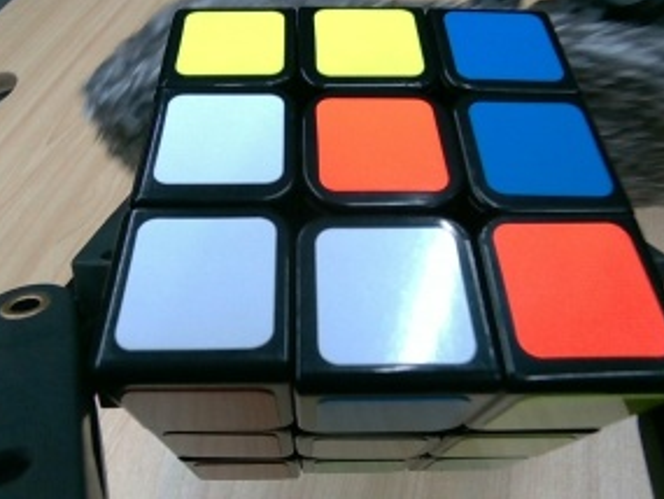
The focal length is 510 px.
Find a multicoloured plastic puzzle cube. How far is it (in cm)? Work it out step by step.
Position in the image: (387, 297)
Edge pixels: (119, 245), (639, 236)
Size in pixels = sqrt((639 - 119)**2 + (245 - 236)**2) = 520 px
Physical size ~ 7.1 cm
Depth = focal length * physical size / size in pixels = 510 * 7.1 / 520 = 7.0 cm
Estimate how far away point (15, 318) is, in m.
0.069
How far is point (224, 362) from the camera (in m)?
0.062
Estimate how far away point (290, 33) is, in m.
0.088
